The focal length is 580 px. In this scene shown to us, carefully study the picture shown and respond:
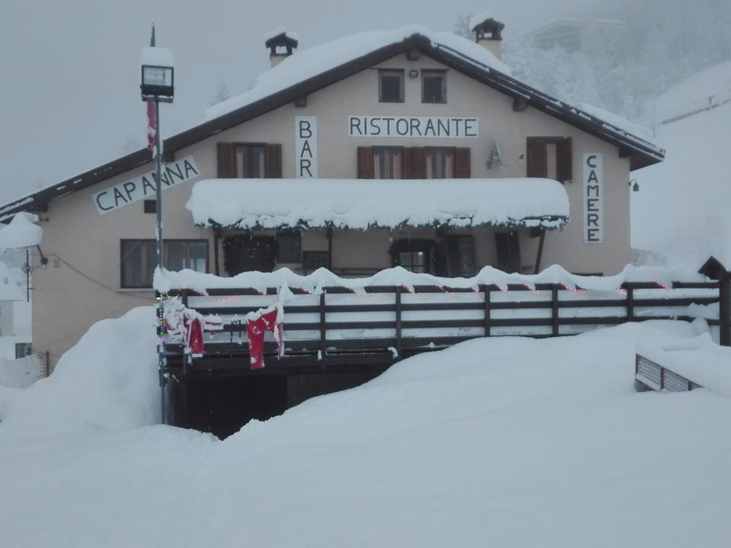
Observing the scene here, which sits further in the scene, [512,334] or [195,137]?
[195,137]

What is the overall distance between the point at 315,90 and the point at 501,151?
6232mm

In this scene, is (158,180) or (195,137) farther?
(195,137)

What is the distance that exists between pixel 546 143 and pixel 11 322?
81.7m

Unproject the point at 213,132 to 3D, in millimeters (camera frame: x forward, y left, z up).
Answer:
(17747, 4607, 4269)

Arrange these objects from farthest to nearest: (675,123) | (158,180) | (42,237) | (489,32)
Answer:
1. (675,123)
2. (489,32)
3. (42,237)
4. (158,180)

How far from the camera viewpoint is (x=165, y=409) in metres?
12.0

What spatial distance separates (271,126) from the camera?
1821 cm

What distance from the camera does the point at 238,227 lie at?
1597 centimetres

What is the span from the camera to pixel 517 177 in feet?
60.8

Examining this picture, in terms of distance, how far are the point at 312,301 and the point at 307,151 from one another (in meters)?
7.95

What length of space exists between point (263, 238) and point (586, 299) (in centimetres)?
972

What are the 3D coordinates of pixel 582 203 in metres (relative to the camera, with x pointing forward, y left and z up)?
(18.65, -7.11, 2.29)

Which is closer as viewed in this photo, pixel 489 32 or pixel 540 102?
pixel 540 102

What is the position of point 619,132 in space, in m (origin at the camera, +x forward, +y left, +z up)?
(18.17, -8.11, 4.53)

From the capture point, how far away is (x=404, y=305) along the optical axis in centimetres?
1177

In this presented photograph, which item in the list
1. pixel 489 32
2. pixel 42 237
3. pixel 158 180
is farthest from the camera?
pixel 489 32

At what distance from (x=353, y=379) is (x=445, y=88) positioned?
10.2 metres

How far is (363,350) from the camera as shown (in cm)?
1189

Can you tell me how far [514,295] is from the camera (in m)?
12.0

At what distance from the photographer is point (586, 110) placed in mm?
18767

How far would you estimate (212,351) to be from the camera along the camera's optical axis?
11483mm

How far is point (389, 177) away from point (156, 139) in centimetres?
813
